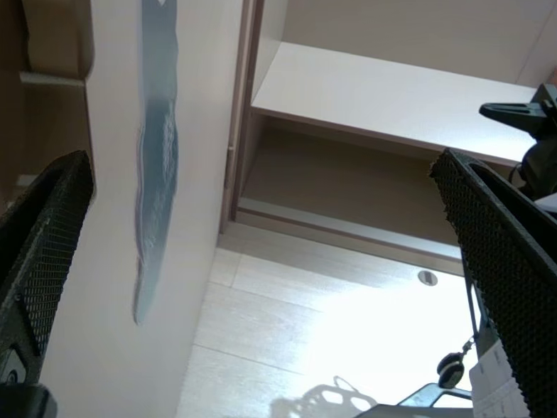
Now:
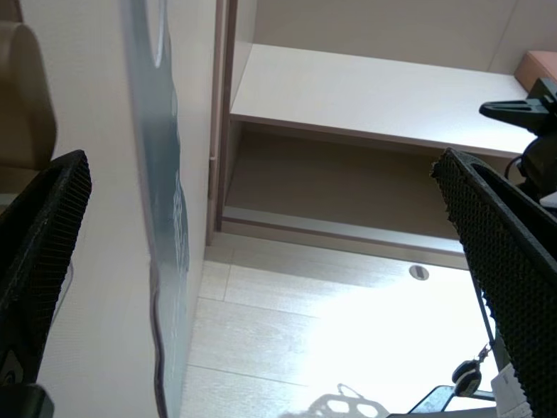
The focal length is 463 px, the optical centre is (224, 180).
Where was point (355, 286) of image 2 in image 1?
[362, 285]
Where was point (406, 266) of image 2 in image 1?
[415, 270]
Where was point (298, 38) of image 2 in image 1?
[325, 38]
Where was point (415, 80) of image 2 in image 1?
[438, 87]
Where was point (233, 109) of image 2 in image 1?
[254, 102]
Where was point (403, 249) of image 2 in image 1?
[412, 253]
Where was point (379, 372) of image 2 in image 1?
[377, 368]
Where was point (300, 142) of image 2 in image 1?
[320, 141]
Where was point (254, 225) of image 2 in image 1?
[267, 218]
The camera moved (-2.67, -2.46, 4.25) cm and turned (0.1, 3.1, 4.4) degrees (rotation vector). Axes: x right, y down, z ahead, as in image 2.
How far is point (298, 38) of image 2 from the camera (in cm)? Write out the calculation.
In image 1: (325, 38)
Lens distortion: small
With the camera's turn undone = (325, 38) rotated by (-0.1, -3.1, -4.4) degrees = (288, 34)
Disparity in x = 288 - 298 = -10 px
Pixels from centre = 288 - 224 = 64 px
Depth = (focal length * move right - pixels from centre * move ahead) / disparity = (463 * (-2.67) - 64 * 4.25) / (-10) = (-1236.21 - 272) / (-10) = -1508.21 / (-10) = 150.8 cm
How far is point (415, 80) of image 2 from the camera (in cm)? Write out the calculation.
In image 1: (438, 87)
Lens distortion: small
With the camera's turn undone = (438, 87) rotated by (-0.1, -3.1, -4.4) degrees = (401, 75)
Disparity in x = 401 - 415 = -14 px
Pixels from centre = 401 - 224 = 177 px
Depth = (focal length * move right - pixels from centre * move ahead) / disparity = (463 * (-2.67) - 177 * 4.25) / (-14) = (-1236.21 - 752.25) / (-14) = -1988.46 / (-14) = 142.0 cm
